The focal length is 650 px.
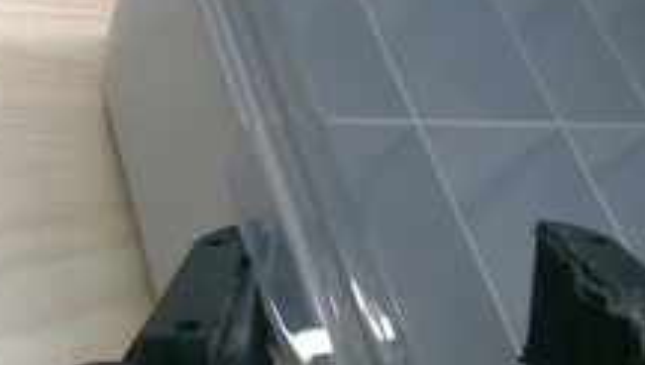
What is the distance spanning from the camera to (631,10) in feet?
0.872

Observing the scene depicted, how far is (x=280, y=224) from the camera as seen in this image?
0.267ft

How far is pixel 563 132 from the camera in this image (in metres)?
0.207

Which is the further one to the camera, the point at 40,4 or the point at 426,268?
the point at 40,4

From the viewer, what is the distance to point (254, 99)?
92mm

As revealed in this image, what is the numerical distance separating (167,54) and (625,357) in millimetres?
104

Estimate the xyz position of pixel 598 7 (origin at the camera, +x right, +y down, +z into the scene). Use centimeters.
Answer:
(10.9, -6.9, 25.4)

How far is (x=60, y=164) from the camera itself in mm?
174

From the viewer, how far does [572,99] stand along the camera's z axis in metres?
0.218

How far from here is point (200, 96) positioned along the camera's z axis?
122mm

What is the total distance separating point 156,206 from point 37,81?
0.056 m

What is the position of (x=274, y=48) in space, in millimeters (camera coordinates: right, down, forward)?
(-7, -20, 98)

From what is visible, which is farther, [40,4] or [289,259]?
[40,4]

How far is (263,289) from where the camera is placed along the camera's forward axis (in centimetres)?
8.5

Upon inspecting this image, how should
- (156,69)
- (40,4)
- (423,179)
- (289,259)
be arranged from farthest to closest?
(40,4), (423,179), (156,69), (289,259)

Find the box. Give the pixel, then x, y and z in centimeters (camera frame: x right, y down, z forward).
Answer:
[551, 120], at (7.4, -2.0, 20.7)

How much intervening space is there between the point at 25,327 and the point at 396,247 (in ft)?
0.291
